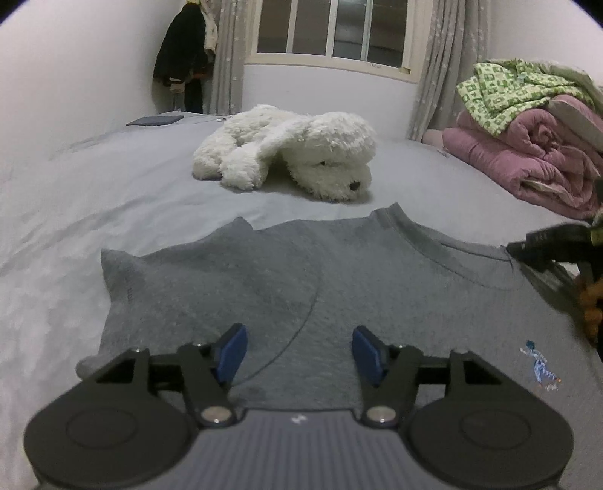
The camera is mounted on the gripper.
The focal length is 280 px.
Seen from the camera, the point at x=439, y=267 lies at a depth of 228 millimetres.
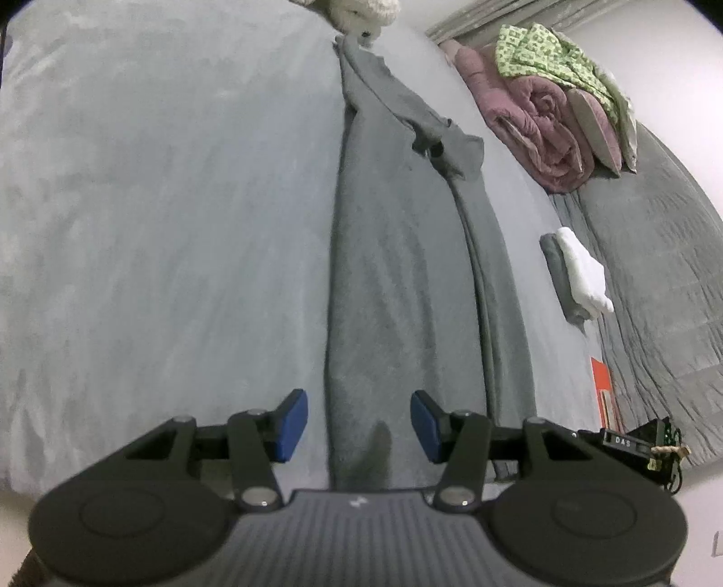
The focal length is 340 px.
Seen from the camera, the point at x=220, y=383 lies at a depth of 133 millimetres.
